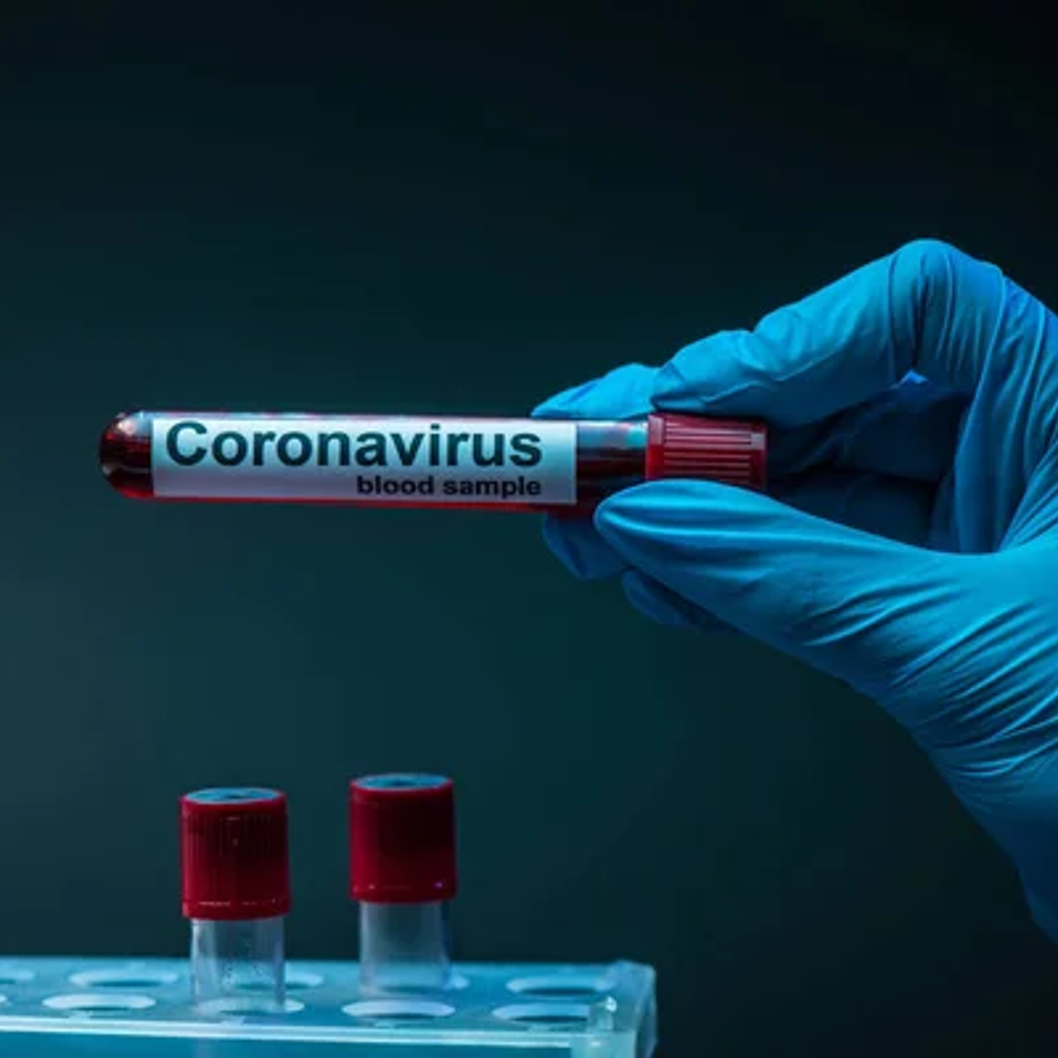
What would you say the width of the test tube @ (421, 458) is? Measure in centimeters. ~1.3 cm
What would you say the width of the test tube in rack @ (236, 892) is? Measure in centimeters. ~1.8 cm
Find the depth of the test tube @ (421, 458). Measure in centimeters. ~42.5 cm
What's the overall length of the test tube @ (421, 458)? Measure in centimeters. ~10.2 cm
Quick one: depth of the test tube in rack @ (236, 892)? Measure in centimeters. ~44.7 cm
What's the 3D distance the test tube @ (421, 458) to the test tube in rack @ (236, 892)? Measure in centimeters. ~7.8 cm
